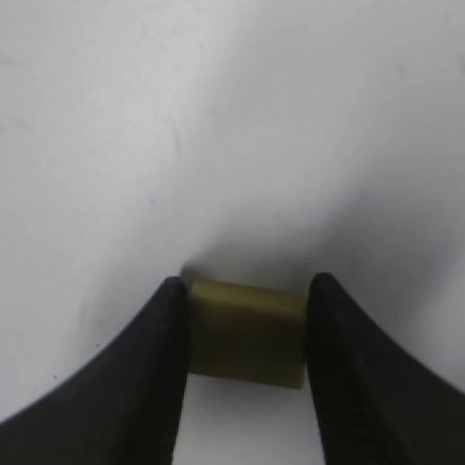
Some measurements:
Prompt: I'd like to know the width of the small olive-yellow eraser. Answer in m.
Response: 0.026m

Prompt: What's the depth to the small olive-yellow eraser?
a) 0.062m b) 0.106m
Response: b

